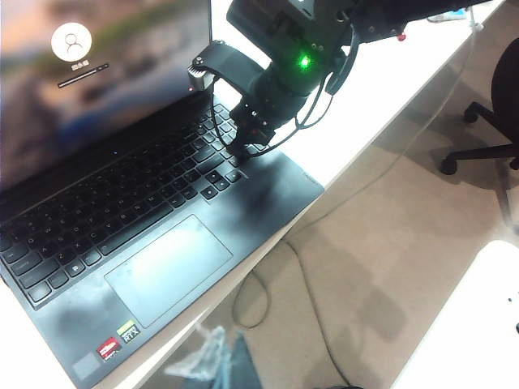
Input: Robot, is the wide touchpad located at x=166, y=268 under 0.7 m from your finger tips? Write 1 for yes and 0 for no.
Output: 1
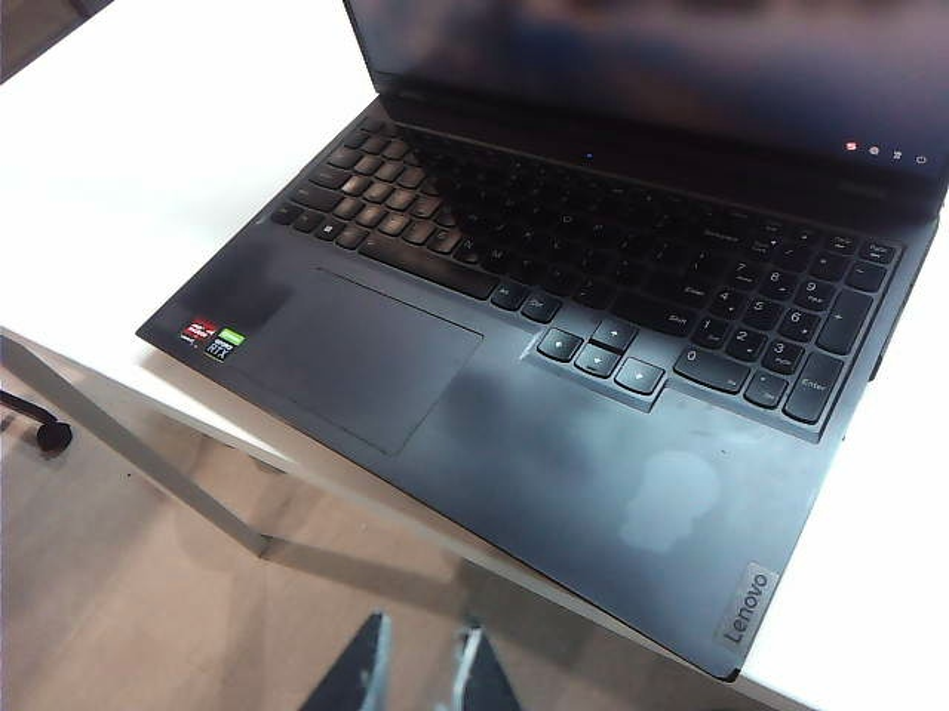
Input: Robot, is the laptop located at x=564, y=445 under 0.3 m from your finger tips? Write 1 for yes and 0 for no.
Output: 1
